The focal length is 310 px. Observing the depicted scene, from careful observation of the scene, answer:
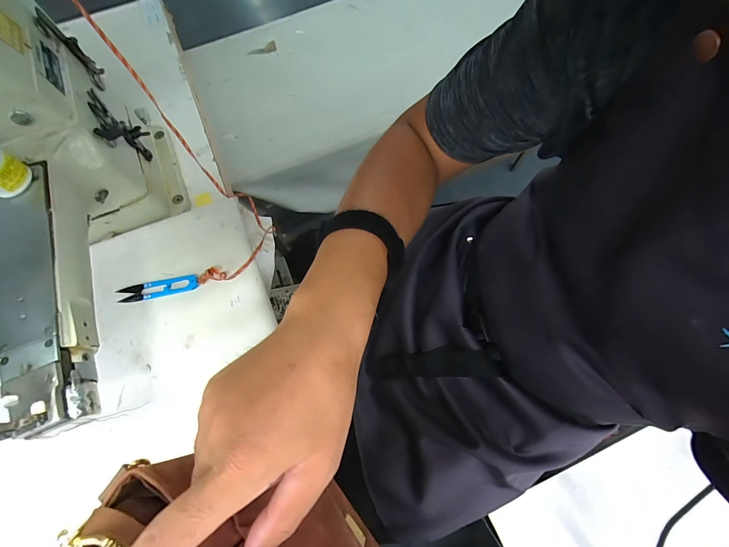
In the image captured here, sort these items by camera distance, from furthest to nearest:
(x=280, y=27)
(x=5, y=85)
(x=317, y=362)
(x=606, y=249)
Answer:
(x=280, y=27) → (x=5, y=85) → (x=606, y=249) → (x=317, y=362)

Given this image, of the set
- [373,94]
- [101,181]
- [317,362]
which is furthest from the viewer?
[373,94]

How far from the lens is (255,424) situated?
6.19 inches

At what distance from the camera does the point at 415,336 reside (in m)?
0.482

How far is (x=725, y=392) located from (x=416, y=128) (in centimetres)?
29.3

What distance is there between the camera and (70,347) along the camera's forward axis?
0.253m

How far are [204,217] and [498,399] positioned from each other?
45.3 centimetres

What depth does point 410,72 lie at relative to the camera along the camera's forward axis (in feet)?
3.323

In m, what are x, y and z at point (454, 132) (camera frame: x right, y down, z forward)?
(0.080, -0.126, 0.279)

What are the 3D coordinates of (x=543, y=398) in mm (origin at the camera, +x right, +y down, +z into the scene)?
(224, 156, 392)

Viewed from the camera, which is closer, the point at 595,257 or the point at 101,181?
the point at 595,257

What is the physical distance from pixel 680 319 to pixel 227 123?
2.980 feet

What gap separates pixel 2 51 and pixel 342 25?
77.2 cm

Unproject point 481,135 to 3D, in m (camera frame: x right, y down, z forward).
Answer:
(0.101, -0.119, 0.271)

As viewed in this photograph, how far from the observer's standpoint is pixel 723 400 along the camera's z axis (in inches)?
7.57

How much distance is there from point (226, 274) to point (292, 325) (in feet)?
0.759

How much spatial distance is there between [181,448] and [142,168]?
0.342 metres

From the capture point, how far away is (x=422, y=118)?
30.6 centimetres

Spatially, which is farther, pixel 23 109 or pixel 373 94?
pixel 373 94

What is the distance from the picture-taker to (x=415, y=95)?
1.098 m

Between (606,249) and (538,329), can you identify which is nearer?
(606,249)

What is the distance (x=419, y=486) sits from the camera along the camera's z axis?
0.407 m

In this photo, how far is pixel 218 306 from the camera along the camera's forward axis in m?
0.388
